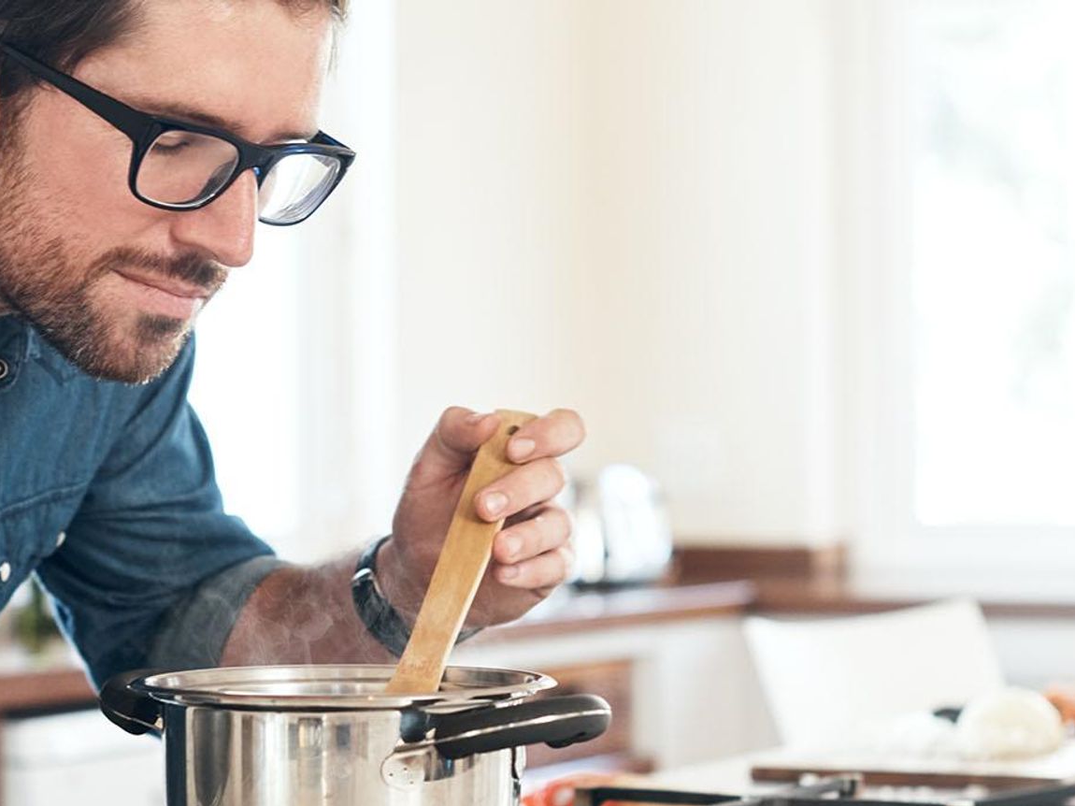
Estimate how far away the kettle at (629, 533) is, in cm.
444.1
